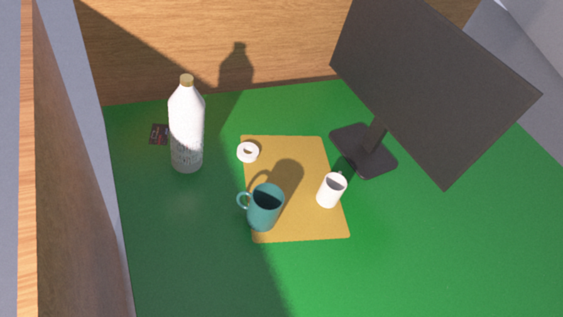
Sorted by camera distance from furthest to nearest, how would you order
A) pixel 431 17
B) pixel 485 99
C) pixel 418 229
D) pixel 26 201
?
pixel 418 229
pixel 431 17
pixel 485 99
pixel 26 201

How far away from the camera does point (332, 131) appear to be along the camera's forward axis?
1.232 metres

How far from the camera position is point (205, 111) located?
1183 mm

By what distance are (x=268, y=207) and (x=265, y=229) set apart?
0.250 ft

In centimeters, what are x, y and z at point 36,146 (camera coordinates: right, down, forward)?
(-38.7, -1.8, 55.6)

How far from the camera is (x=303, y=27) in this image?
51.35 inches

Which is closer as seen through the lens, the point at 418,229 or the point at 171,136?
the point at 171,136

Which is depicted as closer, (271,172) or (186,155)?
(186,155)

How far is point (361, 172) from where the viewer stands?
114.2 centimetres

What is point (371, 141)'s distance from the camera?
3.854ft

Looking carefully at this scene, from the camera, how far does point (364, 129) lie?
127.3 centimetres

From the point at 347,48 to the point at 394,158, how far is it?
0.406 metres

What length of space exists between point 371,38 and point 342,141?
34.7 cm

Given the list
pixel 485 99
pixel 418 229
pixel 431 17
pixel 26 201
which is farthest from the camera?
pixel 418 229

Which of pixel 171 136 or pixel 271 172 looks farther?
pixel 271 172

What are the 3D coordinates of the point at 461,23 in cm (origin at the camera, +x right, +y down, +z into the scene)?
(84.1, -63.0, 164.6)

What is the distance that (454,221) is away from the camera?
1106mm

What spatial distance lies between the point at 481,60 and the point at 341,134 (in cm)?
52.5

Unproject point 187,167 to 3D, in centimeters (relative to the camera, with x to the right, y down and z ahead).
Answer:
(-26.5, 2.6, 99.4)

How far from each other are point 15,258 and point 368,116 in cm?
166.8

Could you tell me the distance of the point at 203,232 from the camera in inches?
35.92

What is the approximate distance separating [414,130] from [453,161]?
0.139 m

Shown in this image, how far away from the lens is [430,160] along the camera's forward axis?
0.977 meters
